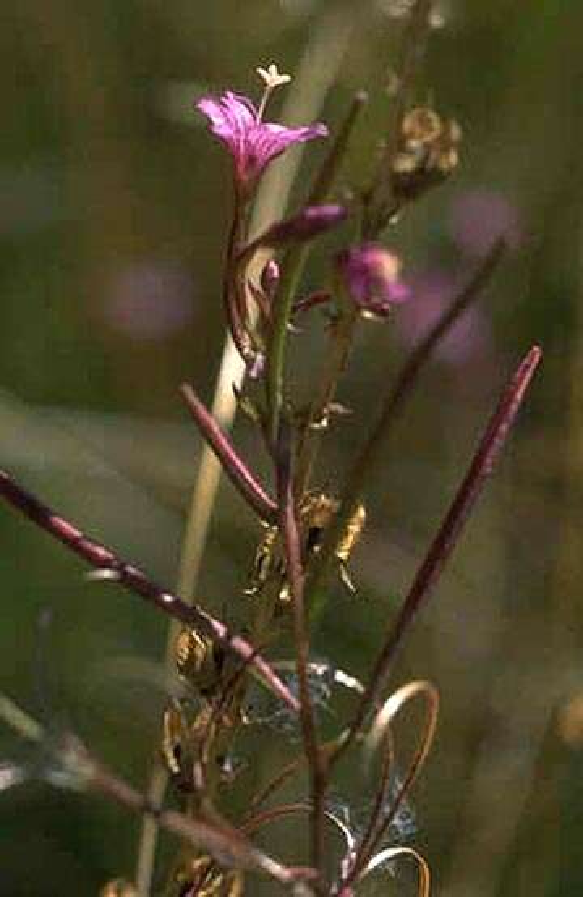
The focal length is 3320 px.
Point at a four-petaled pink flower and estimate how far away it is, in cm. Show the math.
Pixel: (251, 135)
Edge pixels: (196, 107), (324, 136)
Span in the image = √((324 - 196)² + (136 - 107)²) = 131 px
Real span ≈ 1.6 cm
Distance from the camera = focal length × real span / span in the image = 3320 × 1.6 / 131 = 40.5 cm
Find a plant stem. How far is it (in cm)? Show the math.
Pixel: (300, 643)
Edge pixels: (284, 426), (319, 873)
Span in the image = √((319 - 284)² + (873 - 426)²) = 448 px
Real span ≈ 5.0 cm
Distance from the camera = focal length × real span / span in the image = 3320 × 5.0 / 448 = 37.1 cm
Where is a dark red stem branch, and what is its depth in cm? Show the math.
Pixel: (447, 535)
Edge pixels: (337, 755), (535, 347)
Span in the image = √((535 - 337)² + (755 - 347)²) = 454 px
Real span ≈ 5.1 cm
Distance from the camera = focal length × real span / span in the image = 3320 × 5.1 / 454 = 37.3 cm
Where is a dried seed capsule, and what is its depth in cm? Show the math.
Pixel: (423, 153)
Edge pixels: (402, 203), (439, 115)
Span in the image = √((439 - 402)² + (203 - 115)²) = 95 px
Real span ≈ 1.0 cm
Distance from the camera = focal length × real span / span in the image = 3320 × 1.0 / 95 = 34.9 cm
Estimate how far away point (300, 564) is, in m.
0.375
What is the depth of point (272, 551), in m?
0.385
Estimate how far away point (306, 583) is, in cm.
37.5
